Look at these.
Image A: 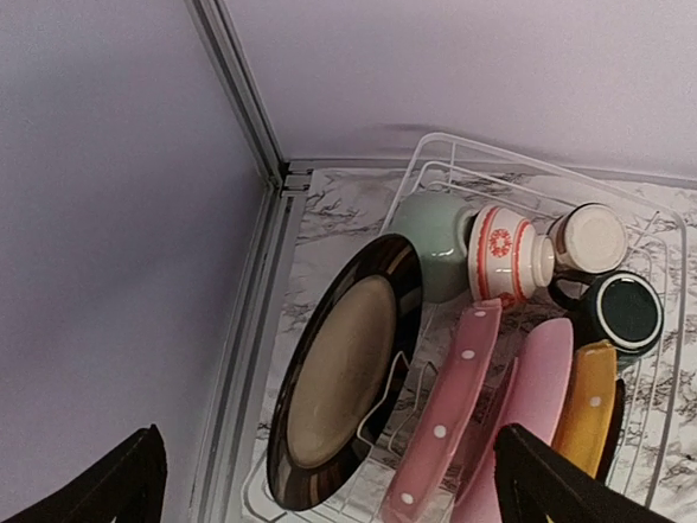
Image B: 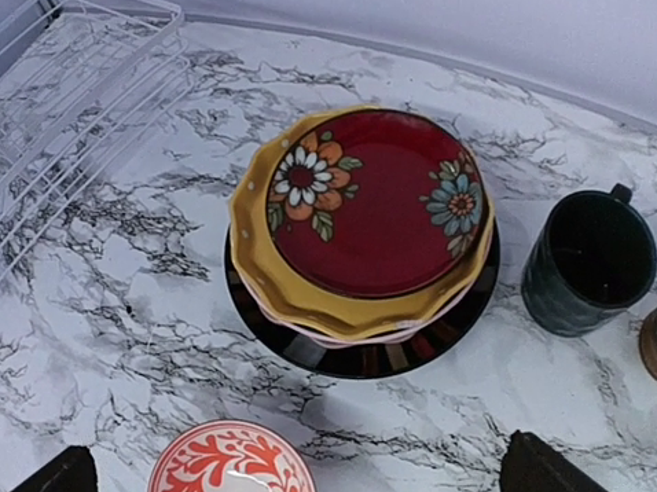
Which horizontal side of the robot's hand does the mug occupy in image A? right
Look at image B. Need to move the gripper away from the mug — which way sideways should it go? left
